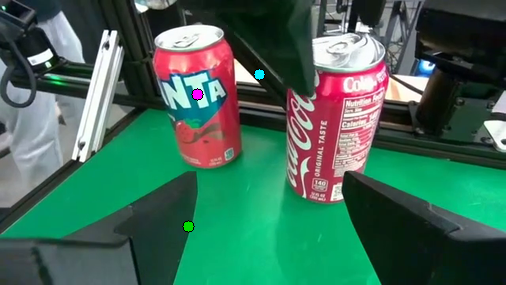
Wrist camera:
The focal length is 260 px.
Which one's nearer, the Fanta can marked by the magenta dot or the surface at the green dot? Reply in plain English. Closer: the surface at the green dot
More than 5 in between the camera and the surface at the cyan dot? yes
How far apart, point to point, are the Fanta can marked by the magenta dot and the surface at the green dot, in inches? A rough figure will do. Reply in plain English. Around 5 in, point to point.
